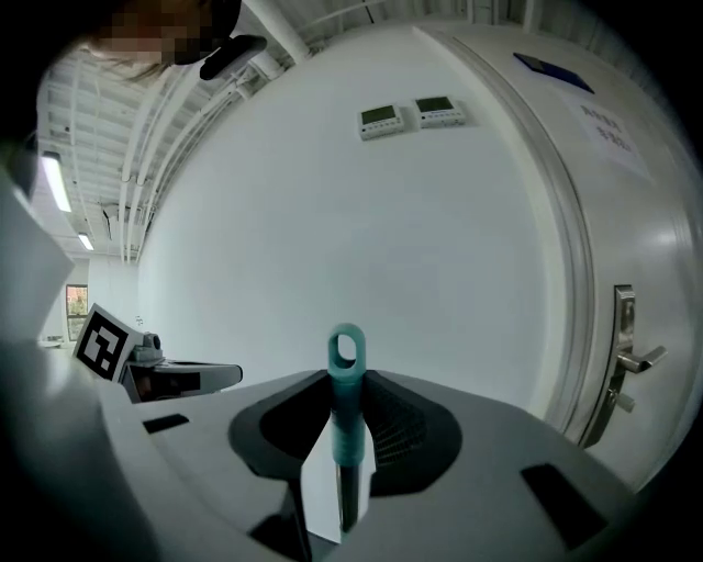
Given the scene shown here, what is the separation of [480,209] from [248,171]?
0.591 m

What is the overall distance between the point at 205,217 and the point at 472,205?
2.675 ft

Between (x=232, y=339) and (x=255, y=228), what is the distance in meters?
0.304

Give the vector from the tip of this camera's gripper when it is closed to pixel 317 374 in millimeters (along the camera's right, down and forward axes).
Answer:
(-13, 4, -12)

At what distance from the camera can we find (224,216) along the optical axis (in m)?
0.434

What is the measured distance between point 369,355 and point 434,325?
10.8cm

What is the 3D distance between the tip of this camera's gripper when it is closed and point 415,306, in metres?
0.158

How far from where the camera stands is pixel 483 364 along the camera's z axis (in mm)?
186

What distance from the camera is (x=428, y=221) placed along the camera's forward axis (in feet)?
0.737

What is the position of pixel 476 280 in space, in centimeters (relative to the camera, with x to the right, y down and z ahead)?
(17.4, -0.4, 19.8)

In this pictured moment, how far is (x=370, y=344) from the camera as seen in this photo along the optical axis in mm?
248

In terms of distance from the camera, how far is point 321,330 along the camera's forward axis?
28.2 centimetres

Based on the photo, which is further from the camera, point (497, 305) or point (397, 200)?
point (397, 200)

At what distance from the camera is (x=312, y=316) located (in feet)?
0.949

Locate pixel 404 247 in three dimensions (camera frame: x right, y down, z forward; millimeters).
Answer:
(80, -53, 237)

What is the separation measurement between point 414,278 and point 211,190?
0.810 m

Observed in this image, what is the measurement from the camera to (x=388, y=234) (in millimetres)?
247

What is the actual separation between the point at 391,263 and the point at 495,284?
154 mm

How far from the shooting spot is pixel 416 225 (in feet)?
0.759

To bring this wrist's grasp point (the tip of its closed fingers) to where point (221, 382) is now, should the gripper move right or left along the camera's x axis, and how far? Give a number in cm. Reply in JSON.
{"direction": "left", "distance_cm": 14.3}

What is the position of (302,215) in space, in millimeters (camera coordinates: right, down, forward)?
(-96, -134, 309)

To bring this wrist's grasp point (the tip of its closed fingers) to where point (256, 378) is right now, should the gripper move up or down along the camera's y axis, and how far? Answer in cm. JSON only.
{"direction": "down", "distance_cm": 18.3}

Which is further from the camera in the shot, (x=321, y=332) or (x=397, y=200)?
(x=321, y=332)

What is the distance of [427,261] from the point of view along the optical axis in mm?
224

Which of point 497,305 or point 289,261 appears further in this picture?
point 289,261
